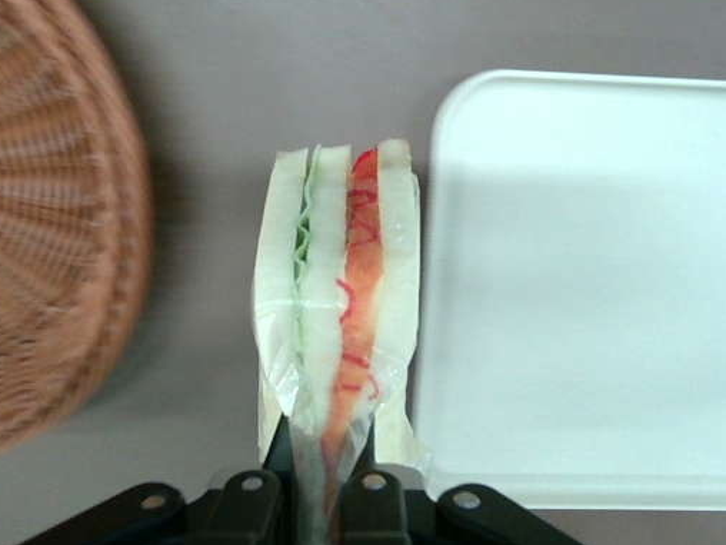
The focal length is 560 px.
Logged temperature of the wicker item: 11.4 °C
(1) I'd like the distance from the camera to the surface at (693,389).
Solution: 34.1 centimetres
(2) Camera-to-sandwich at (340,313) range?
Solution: 13.5 centimetres
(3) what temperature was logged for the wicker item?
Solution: The logged temperature of the wicker item is 11.4 °C.
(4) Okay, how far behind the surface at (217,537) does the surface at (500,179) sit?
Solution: 20.3 centimetres
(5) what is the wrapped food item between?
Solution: The gripper's fingers
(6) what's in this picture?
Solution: A black gripper holds a wrapped sandwich over a grey surface, with a round wicker basket on the left and a white tray on the right.
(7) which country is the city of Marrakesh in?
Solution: Morocco
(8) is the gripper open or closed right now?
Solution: Closed around an item
